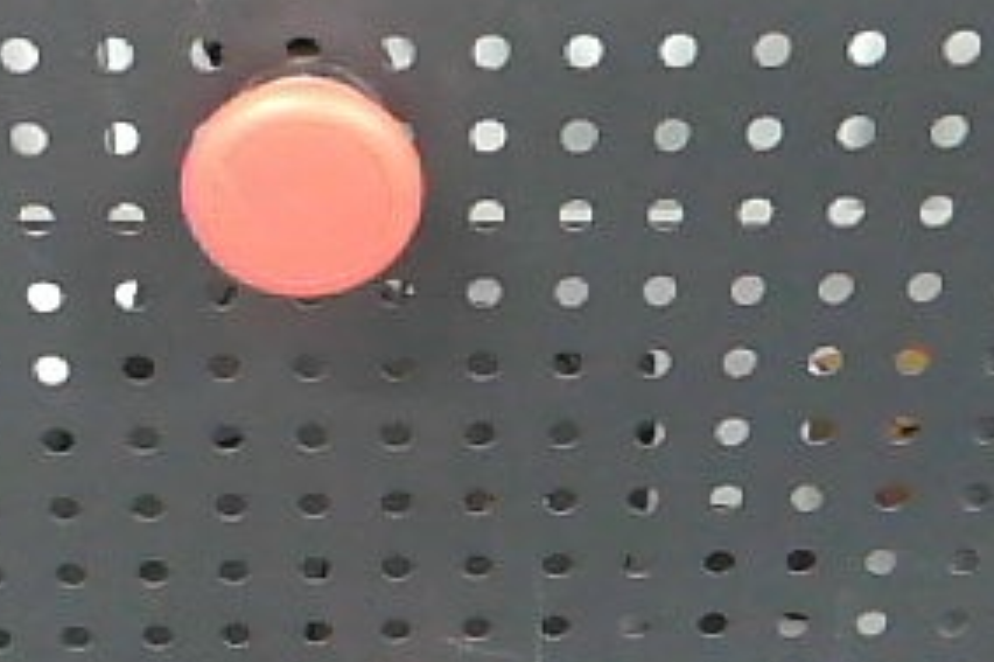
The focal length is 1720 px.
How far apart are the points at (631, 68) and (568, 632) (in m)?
0.124
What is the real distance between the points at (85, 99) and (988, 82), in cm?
15.4
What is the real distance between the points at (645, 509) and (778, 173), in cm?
7.5
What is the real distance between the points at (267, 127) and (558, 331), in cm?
7.5
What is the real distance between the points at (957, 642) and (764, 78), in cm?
13.7
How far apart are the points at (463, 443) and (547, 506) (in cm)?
2.2
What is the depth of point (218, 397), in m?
0.319
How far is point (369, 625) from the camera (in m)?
0.344
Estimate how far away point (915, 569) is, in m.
0.342
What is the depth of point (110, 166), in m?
0.298
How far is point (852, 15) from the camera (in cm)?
28.5
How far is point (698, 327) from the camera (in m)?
0.312
